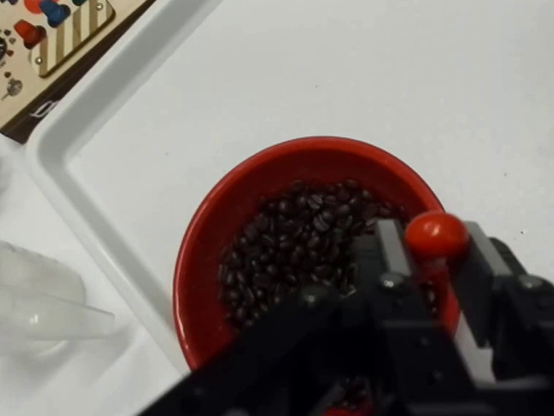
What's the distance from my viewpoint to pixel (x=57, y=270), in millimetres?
About 389 mm.
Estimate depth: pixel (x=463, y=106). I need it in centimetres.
About 33.7 cm.
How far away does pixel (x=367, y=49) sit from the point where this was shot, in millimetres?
About 376 mm.
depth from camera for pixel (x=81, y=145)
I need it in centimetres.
About 44.8 cm.
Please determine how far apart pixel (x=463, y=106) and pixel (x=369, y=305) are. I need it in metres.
About 0.253 m.
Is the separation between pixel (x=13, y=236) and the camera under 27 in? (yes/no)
Yes.
